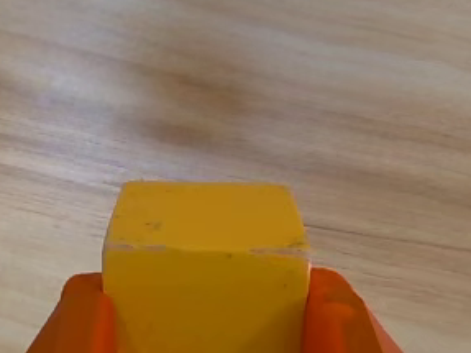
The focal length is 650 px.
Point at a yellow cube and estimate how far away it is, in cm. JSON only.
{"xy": [205, 261], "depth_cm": 12.6}
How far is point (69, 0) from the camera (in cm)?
20.5
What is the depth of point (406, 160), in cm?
23.3
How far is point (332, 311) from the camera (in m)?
0.122
